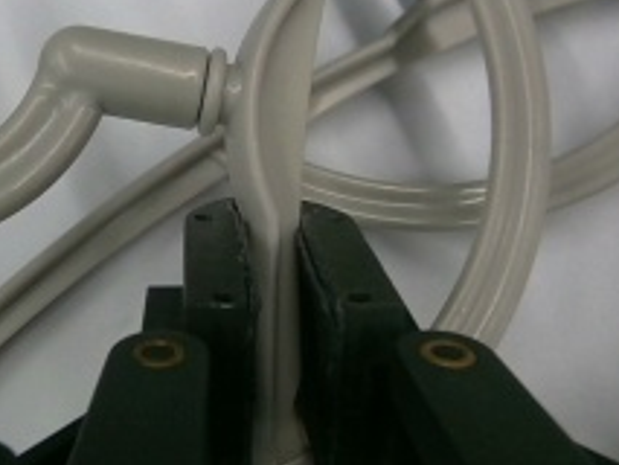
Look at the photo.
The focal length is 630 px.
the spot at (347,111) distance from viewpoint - 5.7 in.
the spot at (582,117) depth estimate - 5.8 in.
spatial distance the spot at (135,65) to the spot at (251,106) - 0.6 in.
